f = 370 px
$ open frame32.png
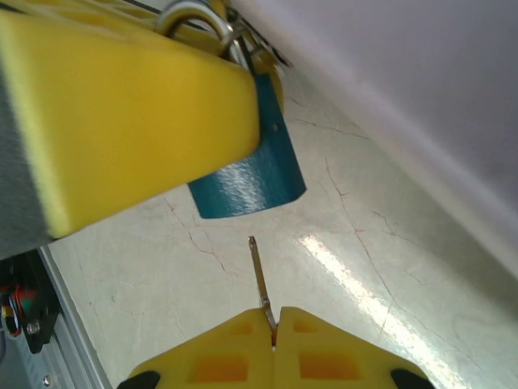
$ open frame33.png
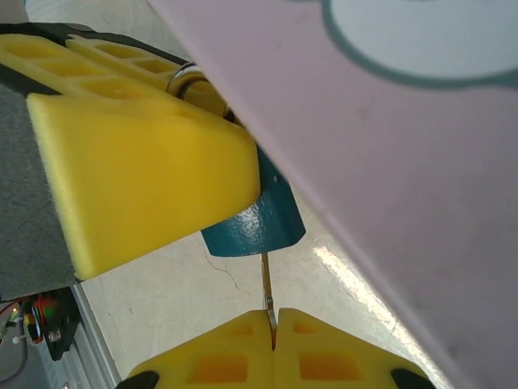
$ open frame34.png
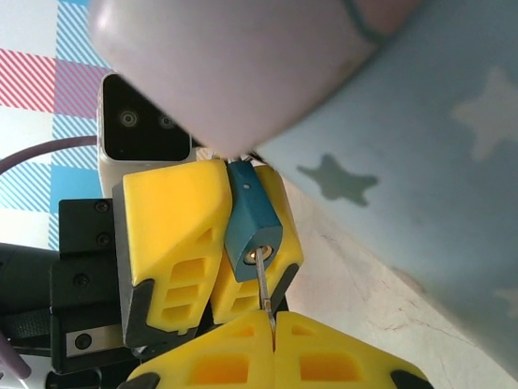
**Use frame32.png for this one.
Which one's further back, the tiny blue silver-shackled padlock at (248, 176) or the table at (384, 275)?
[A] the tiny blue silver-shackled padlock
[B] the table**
[B] the table

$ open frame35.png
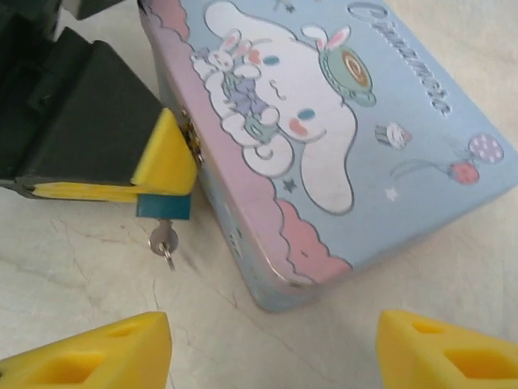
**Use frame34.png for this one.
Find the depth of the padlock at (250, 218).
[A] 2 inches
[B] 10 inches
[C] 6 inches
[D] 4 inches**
[D] 4 inches

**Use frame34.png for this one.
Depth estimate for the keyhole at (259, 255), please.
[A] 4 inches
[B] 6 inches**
[A] 4 inches

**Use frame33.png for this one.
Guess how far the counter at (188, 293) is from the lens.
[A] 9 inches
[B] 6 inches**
[A] 9 inches

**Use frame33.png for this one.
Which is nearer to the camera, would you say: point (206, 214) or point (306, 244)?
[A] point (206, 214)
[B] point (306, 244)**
[A] point (206, 214)

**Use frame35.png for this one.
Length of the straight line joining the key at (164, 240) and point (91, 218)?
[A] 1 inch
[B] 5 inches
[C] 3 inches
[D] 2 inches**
[D] 2 inches

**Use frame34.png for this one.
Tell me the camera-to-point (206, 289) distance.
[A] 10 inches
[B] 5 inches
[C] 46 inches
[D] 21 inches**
[B] 5 inches

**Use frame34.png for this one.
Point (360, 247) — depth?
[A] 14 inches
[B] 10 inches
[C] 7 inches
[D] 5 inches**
[B] 10 inches

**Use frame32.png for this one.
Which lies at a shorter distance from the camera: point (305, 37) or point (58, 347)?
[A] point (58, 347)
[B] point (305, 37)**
[B] point (305, 37)

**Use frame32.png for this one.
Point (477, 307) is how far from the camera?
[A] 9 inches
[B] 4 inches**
[B] 4 inches

